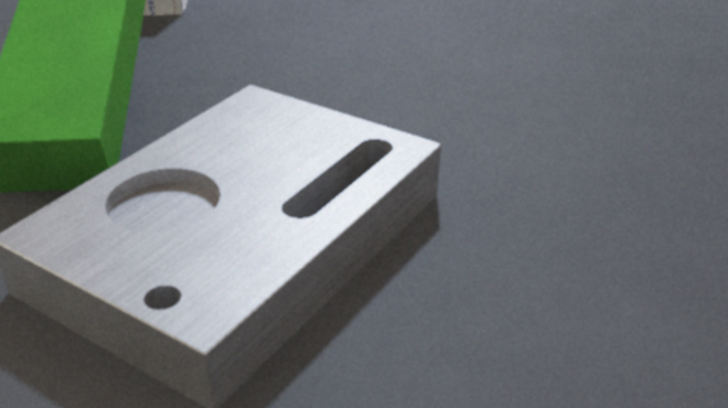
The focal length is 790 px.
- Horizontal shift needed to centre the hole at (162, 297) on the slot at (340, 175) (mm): 96
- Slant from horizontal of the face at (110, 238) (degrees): 0
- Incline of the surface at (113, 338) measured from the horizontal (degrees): 90
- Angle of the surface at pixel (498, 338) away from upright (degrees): 90
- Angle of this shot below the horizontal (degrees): 34
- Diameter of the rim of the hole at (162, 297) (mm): 13
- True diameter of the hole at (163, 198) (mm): 45
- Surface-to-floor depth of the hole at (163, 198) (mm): 7
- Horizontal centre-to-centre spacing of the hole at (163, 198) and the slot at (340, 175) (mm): 71
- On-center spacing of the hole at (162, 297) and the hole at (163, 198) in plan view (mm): 60
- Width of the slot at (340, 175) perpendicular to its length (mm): 15
